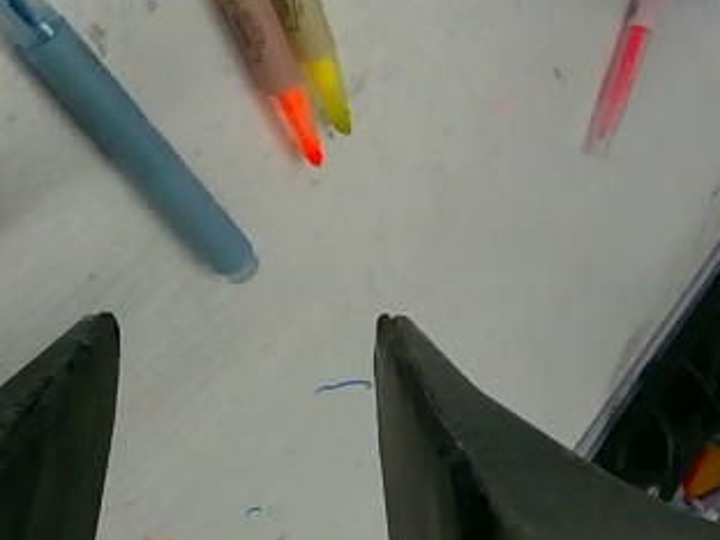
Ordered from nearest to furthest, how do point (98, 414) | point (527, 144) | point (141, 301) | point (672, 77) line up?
point (98, 414) < point (141, 301) < point (527, 144) < point (672, 77)

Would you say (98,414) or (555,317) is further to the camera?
(555,317)

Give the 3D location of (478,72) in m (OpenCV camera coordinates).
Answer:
(0.038, -0.064, 0.287)

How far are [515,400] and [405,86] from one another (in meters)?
0.146

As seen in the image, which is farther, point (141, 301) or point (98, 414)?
point (141, 301)

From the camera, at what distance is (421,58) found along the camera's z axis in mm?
265

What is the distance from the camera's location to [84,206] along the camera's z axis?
196 millimetres

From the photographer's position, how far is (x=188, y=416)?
0.235m

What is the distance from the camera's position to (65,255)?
196 millimetres

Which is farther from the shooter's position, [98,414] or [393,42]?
[393,42]

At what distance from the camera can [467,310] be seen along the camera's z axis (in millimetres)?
315

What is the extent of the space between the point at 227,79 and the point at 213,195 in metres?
0.029

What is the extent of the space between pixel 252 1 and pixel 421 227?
0.103m

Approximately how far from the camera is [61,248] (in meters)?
0.194

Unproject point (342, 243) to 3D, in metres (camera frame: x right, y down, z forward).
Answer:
(-0.005, -0.008, 0.261)

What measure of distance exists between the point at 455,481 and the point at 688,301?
1.297 feet

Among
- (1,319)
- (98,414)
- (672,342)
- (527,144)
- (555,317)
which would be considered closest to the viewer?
(98,414)

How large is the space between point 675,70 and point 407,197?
0.574ft

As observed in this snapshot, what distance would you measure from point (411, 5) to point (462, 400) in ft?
0.567

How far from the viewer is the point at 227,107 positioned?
0.217 metres

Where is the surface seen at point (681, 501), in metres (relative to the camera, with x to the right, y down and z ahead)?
(0.168, 0.120, 0.494)

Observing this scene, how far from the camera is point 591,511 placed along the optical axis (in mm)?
77

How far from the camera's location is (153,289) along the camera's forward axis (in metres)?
0.216
